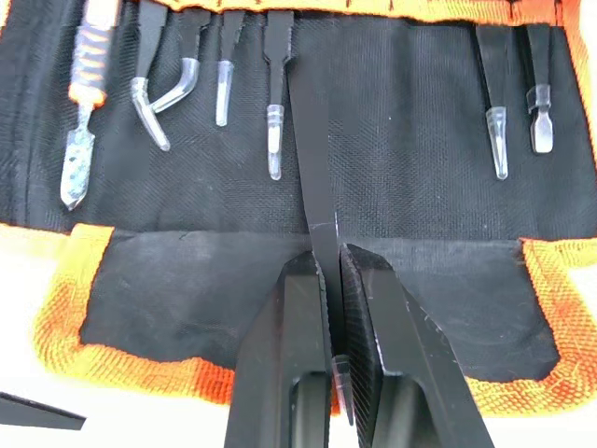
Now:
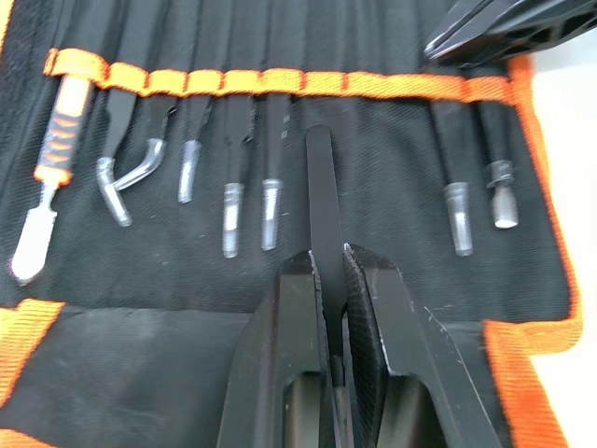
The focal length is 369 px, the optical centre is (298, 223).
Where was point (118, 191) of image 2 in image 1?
[155, 114]
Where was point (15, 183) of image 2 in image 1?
[47, 103]
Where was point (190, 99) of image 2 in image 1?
[224, 15]
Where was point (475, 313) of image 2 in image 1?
[511, 232]
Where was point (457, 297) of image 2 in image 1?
[496, 218]
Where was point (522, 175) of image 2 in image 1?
[563, 99]
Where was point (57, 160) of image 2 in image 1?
[91, 78]
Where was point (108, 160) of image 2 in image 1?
[142, 80]
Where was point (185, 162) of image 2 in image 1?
[219, 84]
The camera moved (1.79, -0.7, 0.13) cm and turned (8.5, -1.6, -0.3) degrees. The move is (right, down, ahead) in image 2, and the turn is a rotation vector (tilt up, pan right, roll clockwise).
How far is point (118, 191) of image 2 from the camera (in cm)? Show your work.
Match in image 1: (155, 114)
Lens distortion: small
Without the rotation = (155, 114) rotated by (-8.5, 1.6, 0.3) degrees = (171, 172)
Disparity in x = 171 − 118 = 53 px
Pixels from centre = 171 − 298 = -127 px
Depth = (focal length × move right − pixels from centre × move ahead) / disparity = (369 × 1.79 − (-127) × 0.13) / 53 = (660.51 − (-16.51)) / 53 = 677.02 / 53 = 12.8 cm
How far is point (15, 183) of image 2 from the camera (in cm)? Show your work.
Match in image 1: (47, 103)
Lens distortion: small
Without the rotation = (47, 103) rotated by (-8.5, 1.6, 0.3) degrees = (71, 162)
Disparity in x = 71 − 15 = 56 px
Pixels from centre = 71 − 298 = -227 px
Depth = (focal length × move right − pixels from centre × move ahead) / disparity = (369 × 1.79 − (-227) × 0.13) / 56 = (660.51 − (-29.51)) / 56 = 690.02 / 56 = 12.3 cm
